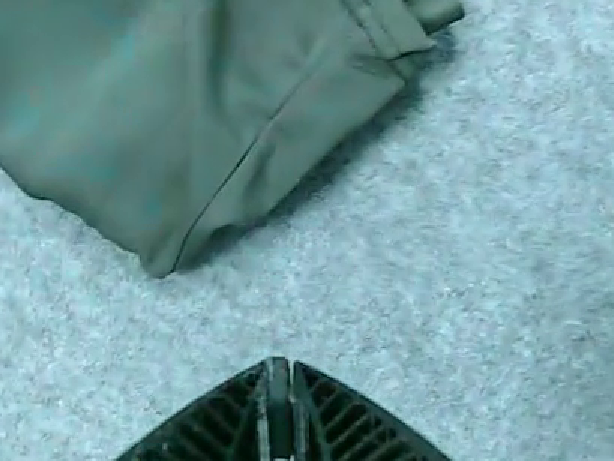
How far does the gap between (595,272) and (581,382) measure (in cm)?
4.4

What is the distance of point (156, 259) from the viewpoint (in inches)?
10.70

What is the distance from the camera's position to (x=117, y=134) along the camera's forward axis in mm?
259

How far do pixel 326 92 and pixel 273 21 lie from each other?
0.033 meters

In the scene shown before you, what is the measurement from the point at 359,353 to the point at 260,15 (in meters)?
0.139

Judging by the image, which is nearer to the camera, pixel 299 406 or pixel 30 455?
pixel 299 406

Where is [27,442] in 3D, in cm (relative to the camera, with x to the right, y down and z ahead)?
(-12.3, 9.3, 29.9)

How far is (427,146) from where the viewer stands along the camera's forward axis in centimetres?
27.7

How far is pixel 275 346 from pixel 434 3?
5.86 inches

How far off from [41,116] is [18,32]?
3.3cm

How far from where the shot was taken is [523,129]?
0.272 m

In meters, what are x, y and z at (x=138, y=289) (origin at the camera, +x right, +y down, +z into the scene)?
(-0.072, 0.025, 0.293)

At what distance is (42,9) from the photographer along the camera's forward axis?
0.267m

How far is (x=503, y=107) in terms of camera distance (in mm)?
273

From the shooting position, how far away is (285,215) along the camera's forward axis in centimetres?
28.4

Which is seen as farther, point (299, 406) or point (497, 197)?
point (497, 197)

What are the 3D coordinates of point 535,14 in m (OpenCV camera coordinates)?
(0.089, -0.084, 0.272)

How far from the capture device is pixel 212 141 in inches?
10.16

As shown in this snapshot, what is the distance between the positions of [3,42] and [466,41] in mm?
178

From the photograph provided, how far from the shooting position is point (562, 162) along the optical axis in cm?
27.0

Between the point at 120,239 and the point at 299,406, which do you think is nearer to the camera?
the point at 299,406
